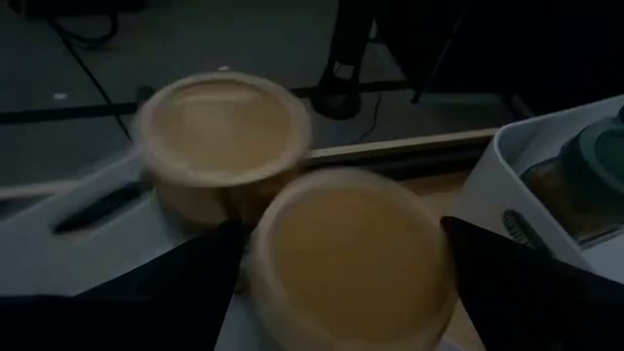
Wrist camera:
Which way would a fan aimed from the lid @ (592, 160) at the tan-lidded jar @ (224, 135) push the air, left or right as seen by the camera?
Left

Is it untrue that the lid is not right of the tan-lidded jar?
Yes

